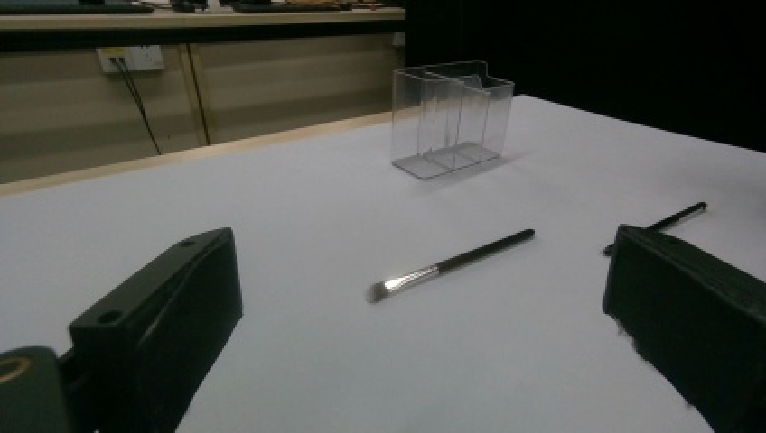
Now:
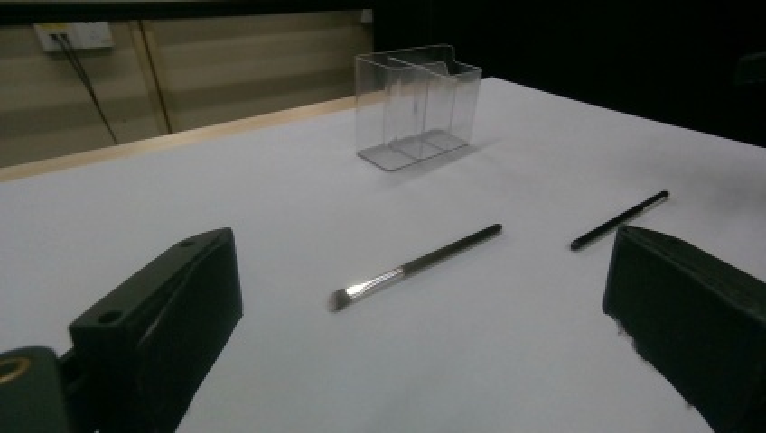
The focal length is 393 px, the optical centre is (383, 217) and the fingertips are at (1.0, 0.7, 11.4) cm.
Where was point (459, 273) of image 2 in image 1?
[492, 273]
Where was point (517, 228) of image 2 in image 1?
[549, 233]
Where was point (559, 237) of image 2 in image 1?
[591, 243]
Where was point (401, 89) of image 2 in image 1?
[437, 102]
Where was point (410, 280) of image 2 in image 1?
[444, 277]
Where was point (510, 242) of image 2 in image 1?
[542, 246]
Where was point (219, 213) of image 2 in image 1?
[247, 217]
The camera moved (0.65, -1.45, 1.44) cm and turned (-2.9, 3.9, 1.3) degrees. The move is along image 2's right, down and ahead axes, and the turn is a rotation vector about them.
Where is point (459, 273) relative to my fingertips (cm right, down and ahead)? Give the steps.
In image 1: (492, 273)
Lens distortion: small
Without the rotation = (492, 273) rotated by (2.9, -3.9, -1.3) degrees = (464, 250)
Shift in y = 250 - 273 = -23 px
Pixels from centre = 250 - 217 = 33 px
Depth = (focal length * move down - pixels from centre * move ahead) / shift = (393 * (-1.45) - 33 * 1.44) / (-23) = (-569.85 - 47.52) / (-23) = -617.37 / (-23) = 26.8 cm
Right of the camera = (x - centre x) * depth / focal length = (459 - 383) * 26.8 / 393 = 5.2 cm
Down from the camera = (y - centre y) * depth / focal length = (273 - 217) * 26.8 / 393 = 3.8 cm
From the fingertips = (right, down, depth) - fingertips = (5.2, 3.8, 26.8) - (1.0, 0.7, 11.4) = (4.2, 3.1, 15.4) cm
Between the fingers? no
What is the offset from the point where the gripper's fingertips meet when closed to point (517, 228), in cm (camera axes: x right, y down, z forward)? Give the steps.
In image 1: (549, 233)
Lens distortion: small
Without the rotation = (549, 233) rotated by (2.9, -3.9, -1.3) degrees = (518, 210)
Shift in y = 210 - 228 = -18 px
Pixels from centre = 210 - 217 = -7 px
Depth = (focal length * move down - pixels from centre * move ahead) / shift = (393 * (-1.45) - (-7) * 1.44) / (-18) = (-569.85 - (-10.08)) / (-18) = -559.77 / (-18) = 31.1 cm
Right of the camera = (x - centre x) * depth / focal length = (517 - 383) * 31.1 / 393 = 10.6 cm
Down from the camera = (y - centre y) * depth / focal length = (228 - 217) * 31.1 / 393 = 0.9 cm
From the fingertips = (right, down, depth) - fingertips = (10.6, 0.9, 31.1) - (1.0, 0.7, 11.4) = (9.6, 0.2, 19.7) cm
Between the fingers? no
